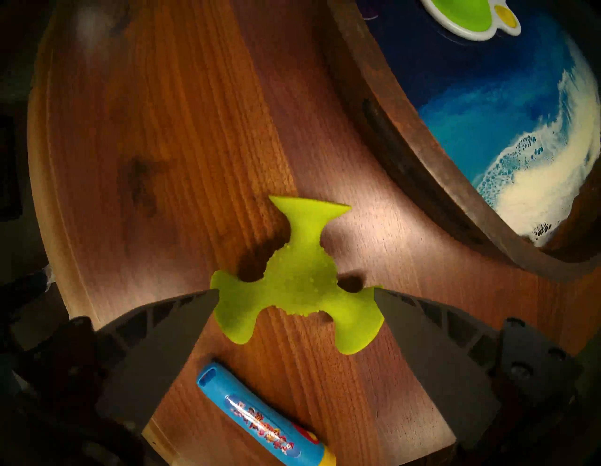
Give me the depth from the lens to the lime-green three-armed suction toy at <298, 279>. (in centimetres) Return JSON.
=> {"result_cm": 13.6}
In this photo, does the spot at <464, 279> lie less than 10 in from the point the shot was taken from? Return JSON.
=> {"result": true}
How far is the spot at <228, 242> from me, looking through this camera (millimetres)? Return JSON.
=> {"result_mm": 172}
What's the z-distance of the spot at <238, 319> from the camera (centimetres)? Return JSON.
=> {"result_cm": 13.6}
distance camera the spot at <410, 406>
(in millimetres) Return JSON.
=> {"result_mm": 190}
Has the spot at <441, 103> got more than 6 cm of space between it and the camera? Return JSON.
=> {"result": true}
